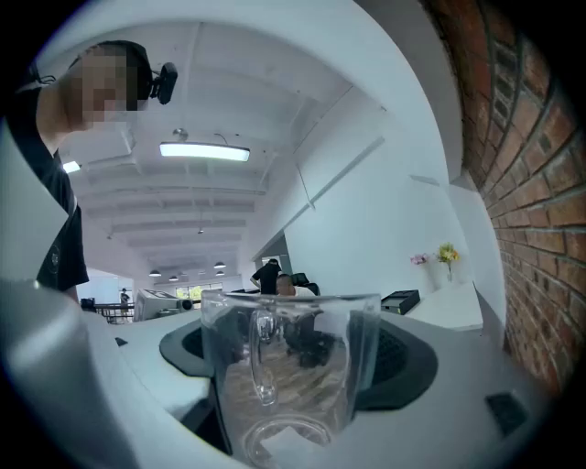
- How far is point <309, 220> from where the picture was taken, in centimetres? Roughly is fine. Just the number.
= 208
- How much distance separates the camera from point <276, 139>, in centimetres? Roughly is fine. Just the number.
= 193
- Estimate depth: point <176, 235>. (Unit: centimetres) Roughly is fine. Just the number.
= 416
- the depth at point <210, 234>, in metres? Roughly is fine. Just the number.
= 4.75
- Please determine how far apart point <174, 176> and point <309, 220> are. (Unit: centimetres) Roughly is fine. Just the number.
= 284
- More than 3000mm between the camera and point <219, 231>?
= Yes
